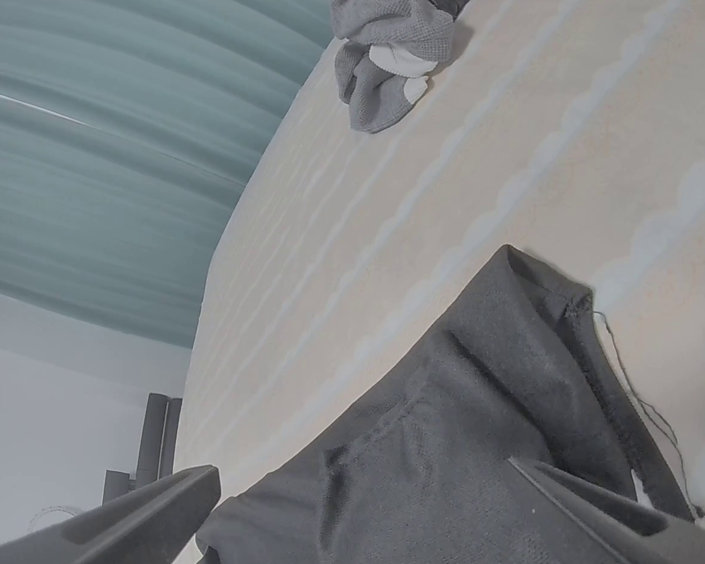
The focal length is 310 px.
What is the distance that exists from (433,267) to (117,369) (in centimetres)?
265.0

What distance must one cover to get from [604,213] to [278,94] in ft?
5.040

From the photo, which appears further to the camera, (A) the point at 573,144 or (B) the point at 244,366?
(B) the point at 244,366

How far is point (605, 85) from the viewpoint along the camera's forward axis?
0.124 metres

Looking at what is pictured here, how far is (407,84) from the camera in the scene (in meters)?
0.283

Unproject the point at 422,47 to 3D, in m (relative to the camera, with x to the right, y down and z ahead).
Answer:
(0.063, -0.216, 0.247)

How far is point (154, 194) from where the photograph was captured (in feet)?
5.059

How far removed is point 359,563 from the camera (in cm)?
13.3

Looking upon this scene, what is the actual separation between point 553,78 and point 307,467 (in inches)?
12.84

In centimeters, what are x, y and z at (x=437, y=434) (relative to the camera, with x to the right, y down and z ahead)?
(4.2, 7.4, 13.8)

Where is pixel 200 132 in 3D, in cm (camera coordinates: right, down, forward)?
(-74.2, -74.4, 137.6)

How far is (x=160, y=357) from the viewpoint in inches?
90.02

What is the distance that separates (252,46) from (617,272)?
156.6cm

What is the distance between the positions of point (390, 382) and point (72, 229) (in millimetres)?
2237

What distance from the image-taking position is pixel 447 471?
12.6 centimetres

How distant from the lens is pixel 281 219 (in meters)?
0.550

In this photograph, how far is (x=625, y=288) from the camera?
0.325 feet

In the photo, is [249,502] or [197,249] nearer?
[249,502]

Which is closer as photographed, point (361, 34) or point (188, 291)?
point (361, 34)

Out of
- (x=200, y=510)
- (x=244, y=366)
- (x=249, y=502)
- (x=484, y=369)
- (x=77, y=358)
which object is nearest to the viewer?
(x=200, y=510)

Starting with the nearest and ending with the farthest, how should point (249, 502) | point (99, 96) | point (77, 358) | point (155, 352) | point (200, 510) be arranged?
point (200, 510) → point (249, 502) → point (99, 96) → point (77, 358) → point (155, 352)

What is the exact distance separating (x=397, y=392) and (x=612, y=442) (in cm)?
11.3

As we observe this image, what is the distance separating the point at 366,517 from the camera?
0.147 meters
